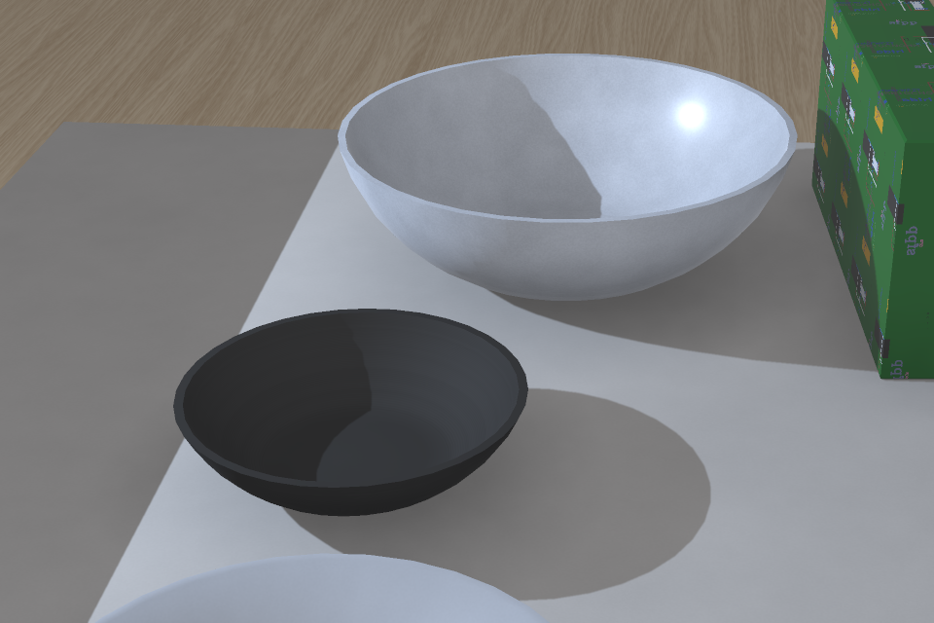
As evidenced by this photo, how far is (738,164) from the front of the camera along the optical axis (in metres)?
0.702

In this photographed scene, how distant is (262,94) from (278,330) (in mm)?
2348

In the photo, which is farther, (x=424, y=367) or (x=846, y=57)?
(x=846, y=57)

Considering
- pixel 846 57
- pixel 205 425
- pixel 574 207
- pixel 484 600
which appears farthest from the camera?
pixel 574 207

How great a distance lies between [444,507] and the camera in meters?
0.538

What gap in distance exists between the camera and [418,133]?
2.389 feet

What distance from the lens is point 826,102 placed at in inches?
28.22

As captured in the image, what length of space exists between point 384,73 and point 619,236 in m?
2.411

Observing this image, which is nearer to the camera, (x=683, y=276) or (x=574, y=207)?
(x=683, y=276)

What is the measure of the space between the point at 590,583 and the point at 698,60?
101.33 inches

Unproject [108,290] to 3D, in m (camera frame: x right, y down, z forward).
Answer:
(-0.143, -0.008, 0.680)

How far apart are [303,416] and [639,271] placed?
135 millimetres

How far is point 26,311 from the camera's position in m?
0.665

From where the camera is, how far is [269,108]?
9.282 feet

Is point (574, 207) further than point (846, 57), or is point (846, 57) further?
point (574, 207)

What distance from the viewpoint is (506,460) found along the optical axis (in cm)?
56.2

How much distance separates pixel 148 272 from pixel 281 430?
149 millimetres

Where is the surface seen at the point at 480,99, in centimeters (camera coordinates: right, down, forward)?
(0.6, -9.3, 74.6)

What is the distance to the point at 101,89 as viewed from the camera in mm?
2931

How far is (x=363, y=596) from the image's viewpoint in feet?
1.551

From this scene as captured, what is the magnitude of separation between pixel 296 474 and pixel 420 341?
70 millimetres

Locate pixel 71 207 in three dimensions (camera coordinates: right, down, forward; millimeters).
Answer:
(-175, -46, 753)

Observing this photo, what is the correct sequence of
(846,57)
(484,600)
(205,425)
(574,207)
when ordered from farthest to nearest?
(574,207) > (846,57) > (205,425) > (484,600)
